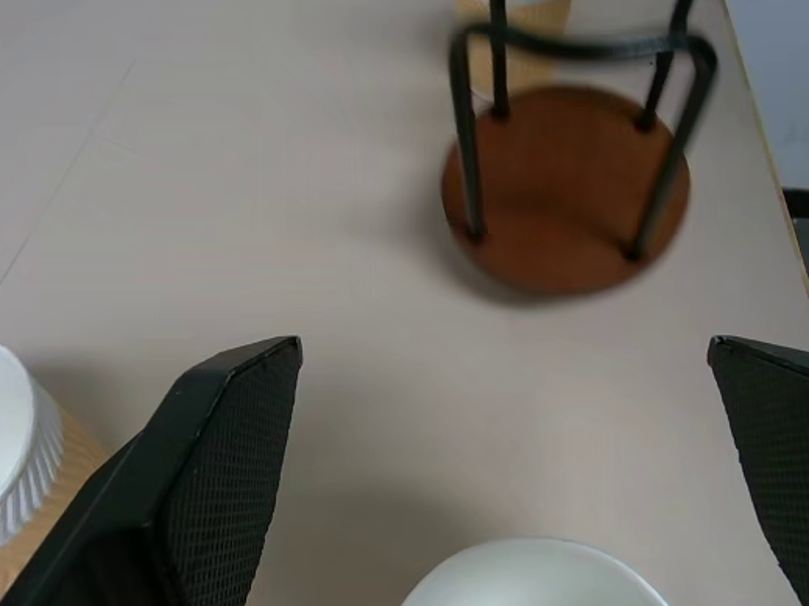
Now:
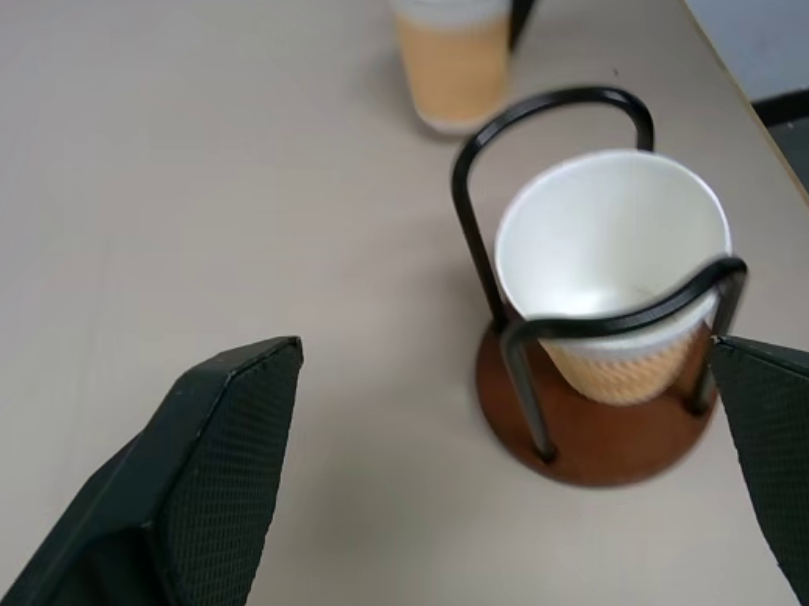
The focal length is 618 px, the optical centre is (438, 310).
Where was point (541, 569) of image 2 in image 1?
[445, 446]
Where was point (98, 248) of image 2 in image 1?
[119, 64]
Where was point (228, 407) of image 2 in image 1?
on the gripper
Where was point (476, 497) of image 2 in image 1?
[404, 369]
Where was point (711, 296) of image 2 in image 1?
moved
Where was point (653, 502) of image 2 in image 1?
[568, 418]
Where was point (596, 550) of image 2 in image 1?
[501, 444]
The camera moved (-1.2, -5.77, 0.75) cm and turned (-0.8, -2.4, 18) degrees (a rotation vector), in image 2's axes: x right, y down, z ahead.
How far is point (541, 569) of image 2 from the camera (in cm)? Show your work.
Same point in image 1: (445, 446)
Lens distortion: small
Corrected for the turn = (445, 446) rotated by (0.8, 2.4, -18) degrees = (511, 425)
Disparity in y = 425 - 569 = -144 px
Pixels from centre = 425 - 310 = 115 px
Depth = (focal length * move down - pixels from centre * move ahead) / disparity = (618 * (-5.77) - 115 * 0.75) / (-144) = (-3565.86 - 86.25) / (-144) = -3652.11 / (-144) = 25.4 cm
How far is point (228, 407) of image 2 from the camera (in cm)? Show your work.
Same point in image 1: it moves with the camera, so can't triangulate
Depth ≈ 7.3 cm
